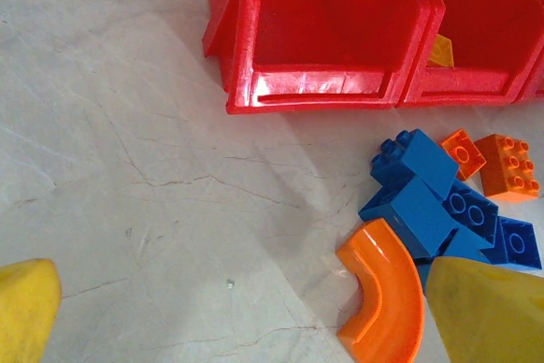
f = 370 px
From which side should air be blown at the orange curved lego at 385,332 to move it away from the photo's middle, left or right? left
If the image were mistakenly rotated a full 360 degrees, which side of centre would the small orange brick at 460,147 land on, left or right? right
To approach the small orange brick at 460,147 from its side facing toward the gripper, should you come in from the right or left, in the camera's view? left
